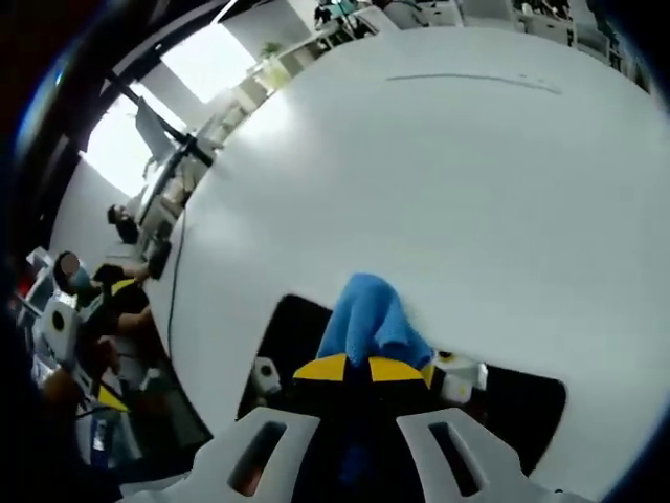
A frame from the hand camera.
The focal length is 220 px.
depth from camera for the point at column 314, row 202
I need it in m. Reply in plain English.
The estimated depth of the point at column 314, row 202 from the camera is 0.222 m.

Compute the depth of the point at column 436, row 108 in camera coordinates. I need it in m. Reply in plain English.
From the lens, the point at column 436, row 108 is about 0.209 m away.

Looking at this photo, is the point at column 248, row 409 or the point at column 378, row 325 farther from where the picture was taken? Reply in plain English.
Given the point at column 248, row 409 and the point at column 378, row 325, the farther one from the lens is the point at column 248, row 409.

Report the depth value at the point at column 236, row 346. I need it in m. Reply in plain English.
From where the picture was taken, the point at column 236, row 346 is about 0.191 m away.

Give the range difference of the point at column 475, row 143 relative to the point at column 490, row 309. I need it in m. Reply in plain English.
The depth of the point at column 475, row 143 exceeds that of the point at column 490, row 309 by 0.052 m.

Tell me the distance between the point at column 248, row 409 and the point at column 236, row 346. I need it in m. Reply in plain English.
The distance separating the point at column 248, row 409 and the point at column 236, row 346 is roughly 0.067 m.

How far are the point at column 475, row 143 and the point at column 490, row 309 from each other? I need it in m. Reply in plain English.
The real-world distance between the point at column 475, row 143 and the point at column 490, row 309 is approximately 0.156 m.

